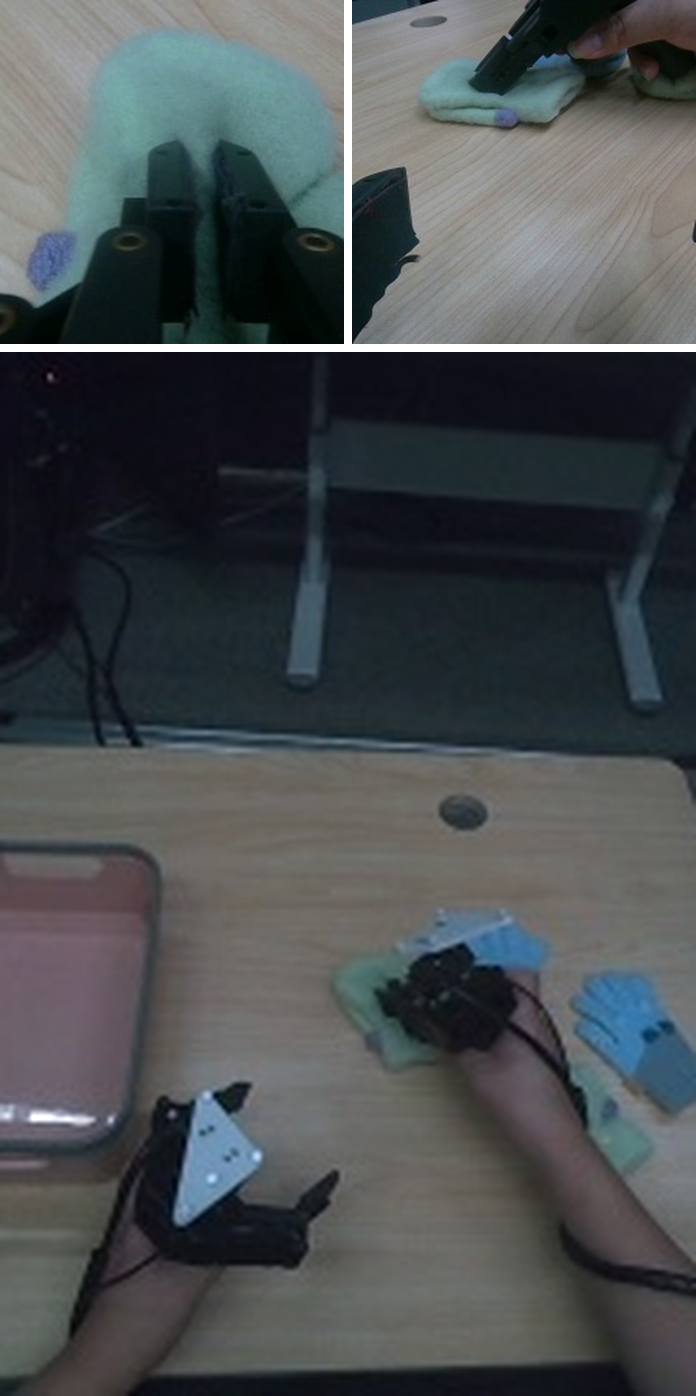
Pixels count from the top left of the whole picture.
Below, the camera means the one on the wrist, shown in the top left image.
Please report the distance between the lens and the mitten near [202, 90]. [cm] 9.9
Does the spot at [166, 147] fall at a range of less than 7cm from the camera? no
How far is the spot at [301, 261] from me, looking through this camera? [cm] 6.3
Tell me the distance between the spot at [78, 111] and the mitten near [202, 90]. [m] 0.048
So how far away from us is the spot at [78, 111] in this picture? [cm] 13.0
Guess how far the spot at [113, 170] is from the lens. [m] 0.099
